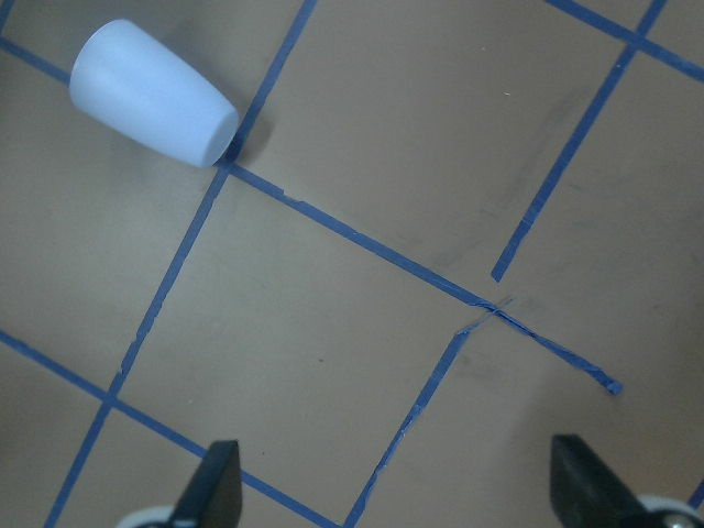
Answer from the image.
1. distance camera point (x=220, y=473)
12.6 cm
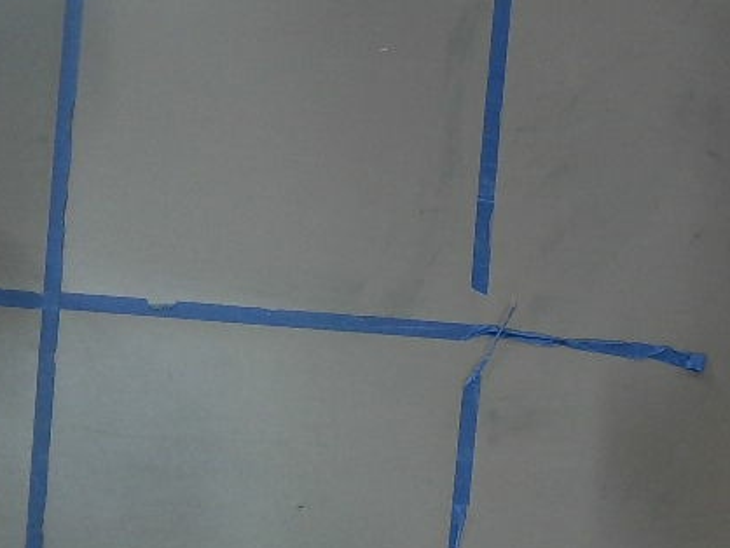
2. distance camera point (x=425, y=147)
46.4 cm
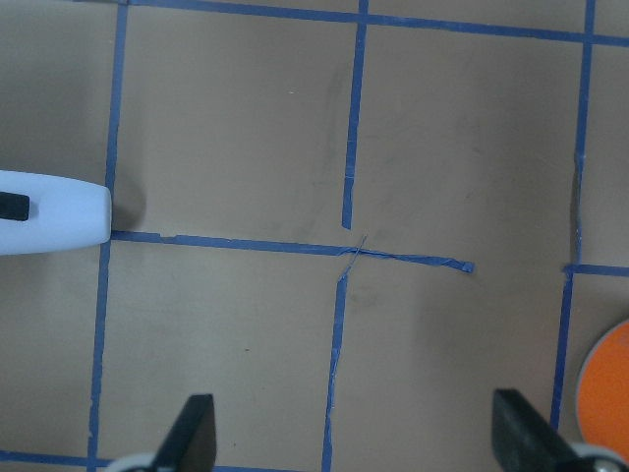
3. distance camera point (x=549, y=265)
47.3 cm
